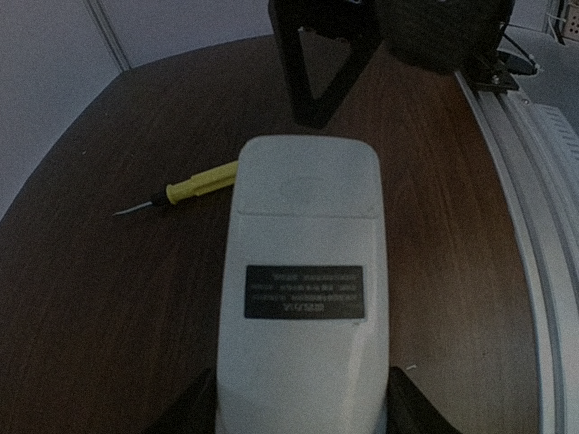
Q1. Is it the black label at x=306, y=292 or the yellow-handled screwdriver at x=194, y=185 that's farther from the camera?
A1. yellow-handled screwdriver

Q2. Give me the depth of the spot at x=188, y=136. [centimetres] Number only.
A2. 34.6

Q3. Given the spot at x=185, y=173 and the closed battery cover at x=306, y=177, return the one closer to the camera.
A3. closed battery cover at x=306, y=177

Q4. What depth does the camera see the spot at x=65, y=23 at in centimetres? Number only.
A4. 47.6

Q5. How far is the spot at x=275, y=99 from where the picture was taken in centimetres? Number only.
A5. 35.6

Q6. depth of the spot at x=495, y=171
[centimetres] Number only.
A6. 22.5

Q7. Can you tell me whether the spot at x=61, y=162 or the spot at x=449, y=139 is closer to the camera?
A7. spot at x=449, y=139

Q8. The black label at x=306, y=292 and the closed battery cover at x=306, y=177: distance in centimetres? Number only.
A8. 3.9

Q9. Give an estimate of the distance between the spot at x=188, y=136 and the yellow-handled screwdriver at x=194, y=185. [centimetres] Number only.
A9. 11.4

